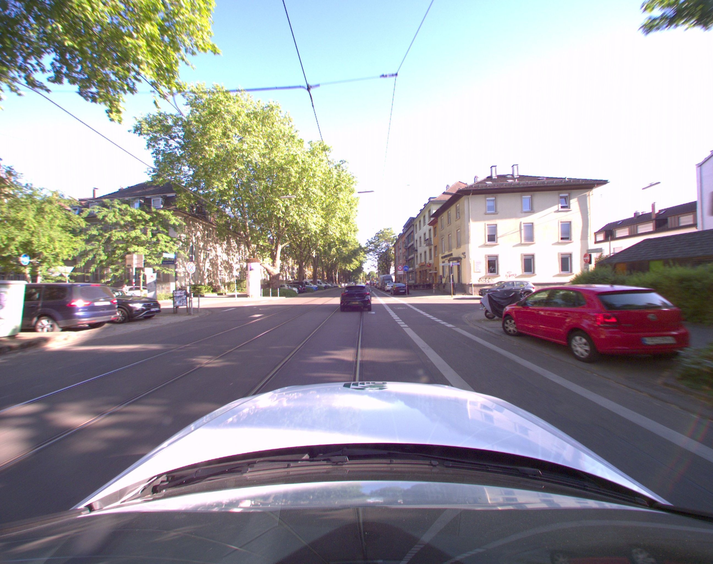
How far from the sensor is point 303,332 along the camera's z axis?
8413mm

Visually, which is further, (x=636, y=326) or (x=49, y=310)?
(x=49, y=310)

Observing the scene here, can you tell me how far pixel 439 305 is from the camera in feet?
56.1

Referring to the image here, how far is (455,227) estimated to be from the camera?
28.4m

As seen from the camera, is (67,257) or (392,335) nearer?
(392,335)

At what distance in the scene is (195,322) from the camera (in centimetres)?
1184

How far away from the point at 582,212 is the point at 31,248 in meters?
40.3

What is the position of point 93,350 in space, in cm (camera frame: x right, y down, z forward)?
(-688, 177, 684)

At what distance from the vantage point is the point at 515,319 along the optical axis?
287 inches

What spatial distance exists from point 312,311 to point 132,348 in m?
8.55

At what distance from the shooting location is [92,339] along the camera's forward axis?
27.6ft

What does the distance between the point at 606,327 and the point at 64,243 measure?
25566mm

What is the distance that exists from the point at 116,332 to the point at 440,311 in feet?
44.9

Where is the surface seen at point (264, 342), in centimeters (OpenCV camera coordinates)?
(-257, 162, 708)

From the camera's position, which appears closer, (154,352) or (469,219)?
(154,352)

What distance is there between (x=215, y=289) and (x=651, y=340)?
44374 mm

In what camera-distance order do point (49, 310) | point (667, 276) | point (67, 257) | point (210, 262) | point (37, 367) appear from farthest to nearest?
point (210, 262)
point (67, 257)
point (49, 310)
point (667, 276)
point (37, 367)

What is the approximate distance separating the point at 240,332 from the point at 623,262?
15172 millimetres

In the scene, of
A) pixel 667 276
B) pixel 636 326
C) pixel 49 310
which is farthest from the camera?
pixel 49 310

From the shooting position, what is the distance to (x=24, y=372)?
507 cm

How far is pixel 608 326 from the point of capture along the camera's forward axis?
15.5ft

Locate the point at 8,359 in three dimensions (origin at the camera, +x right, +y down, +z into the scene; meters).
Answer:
(-8.43, 1.85, 6.37)

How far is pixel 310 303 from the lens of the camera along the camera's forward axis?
19859 mm
